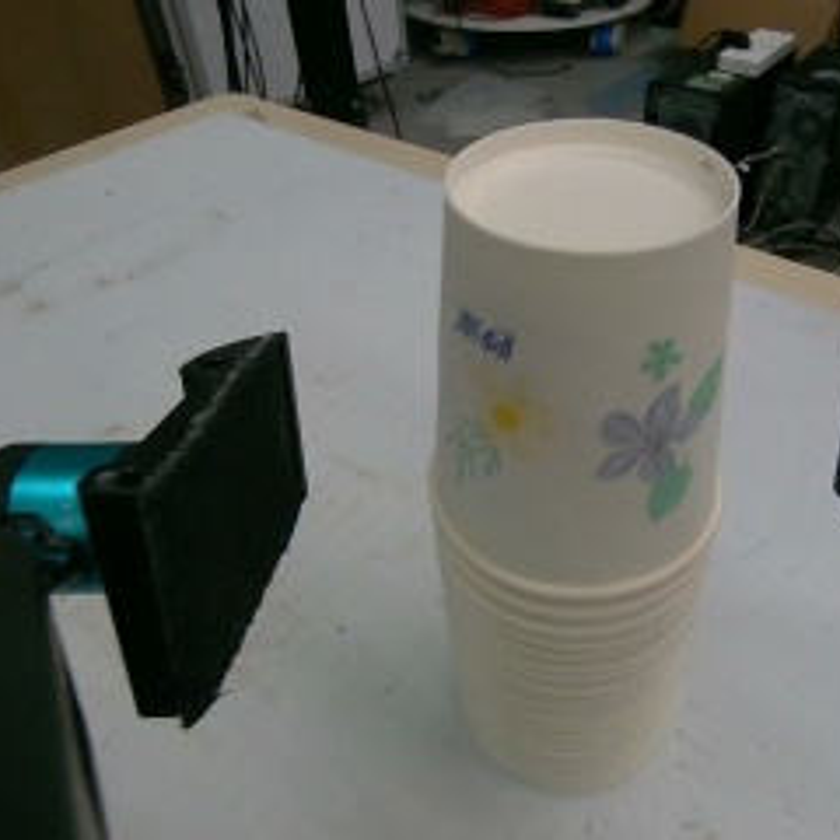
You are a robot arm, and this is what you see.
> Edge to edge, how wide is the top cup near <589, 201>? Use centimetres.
Roughly 5.6 centimetres.
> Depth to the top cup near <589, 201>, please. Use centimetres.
Roughly 13.7 centimetres.
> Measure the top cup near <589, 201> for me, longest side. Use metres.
Roughly 0.098 metres.
